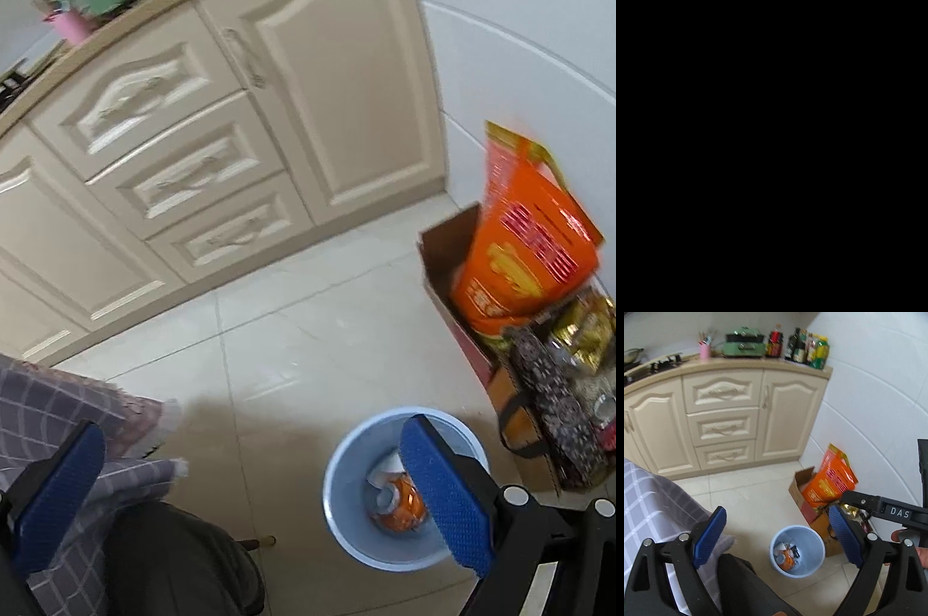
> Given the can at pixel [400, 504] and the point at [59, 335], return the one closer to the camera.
the can at pixel [400, 504]
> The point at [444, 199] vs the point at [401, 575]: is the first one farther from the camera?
yes
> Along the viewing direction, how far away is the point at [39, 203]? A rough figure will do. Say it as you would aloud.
six hundred fifty-nine millimetres
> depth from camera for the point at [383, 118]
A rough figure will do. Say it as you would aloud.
seven hundred fifty-seven millimetres
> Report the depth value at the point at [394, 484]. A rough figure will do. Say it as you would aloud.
six hundred forty-five millimetres
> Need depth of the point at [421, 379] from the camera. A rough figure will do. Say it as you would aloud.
eight hundred seven millimetres
